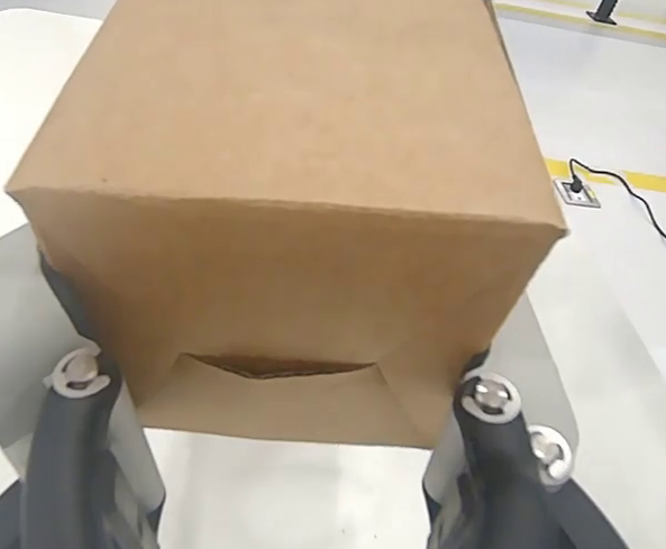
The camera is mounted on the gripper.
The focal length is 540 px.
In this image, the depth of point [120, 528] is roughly 0.077 m.
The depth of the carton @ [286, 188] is 0.076 m.
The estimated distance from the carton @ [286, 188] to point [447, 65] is 0.045 m.
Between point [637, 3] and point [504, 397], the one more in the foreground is point [504, 397].
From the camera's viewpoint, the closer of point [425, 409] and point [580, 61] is point [425, 409].
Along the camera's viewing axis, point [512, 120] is 0.091 m out.
